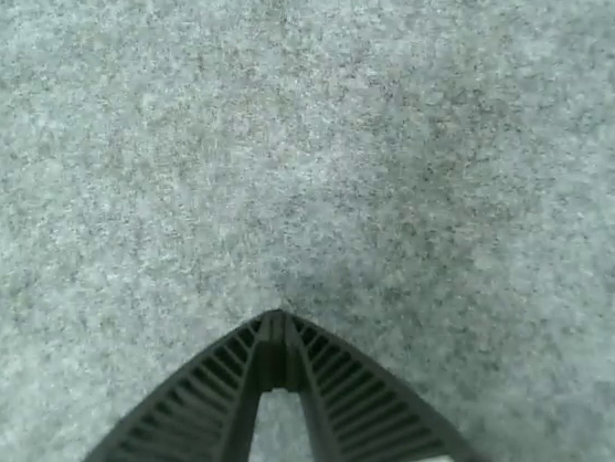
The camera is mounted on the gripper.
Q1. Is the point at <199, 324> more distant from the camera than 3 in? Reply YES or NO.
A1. YES

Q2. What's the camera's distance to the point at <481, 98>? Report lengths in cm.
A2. 17.4

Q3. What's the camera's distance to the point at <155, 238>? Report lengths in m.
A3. 0.165

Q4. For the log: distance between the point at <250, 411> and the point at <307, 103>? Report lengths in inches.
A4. 4.3

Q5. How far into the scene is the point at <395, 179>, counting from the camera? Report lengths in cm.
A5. 16.7

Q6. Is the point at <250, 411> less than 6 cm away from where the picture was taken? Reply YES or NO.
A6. NO

